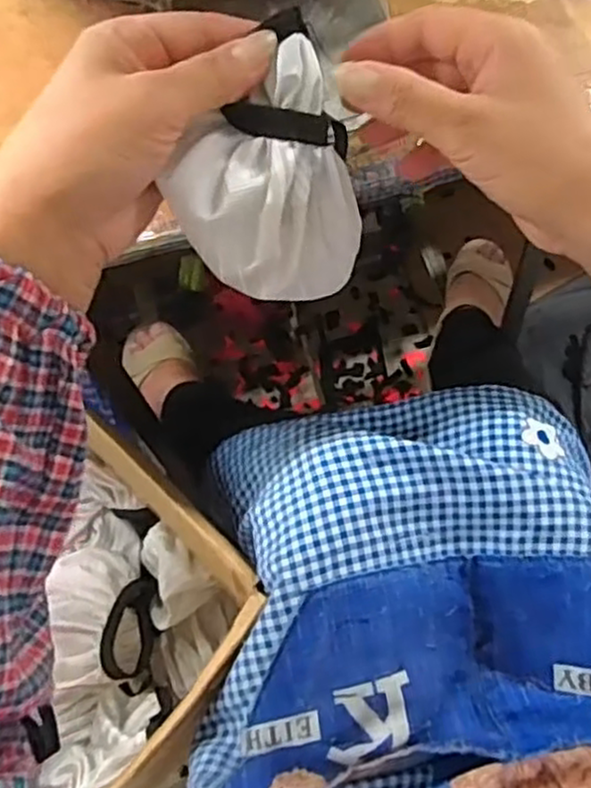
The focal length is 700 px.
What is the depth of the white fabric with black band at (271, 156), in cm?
30.8
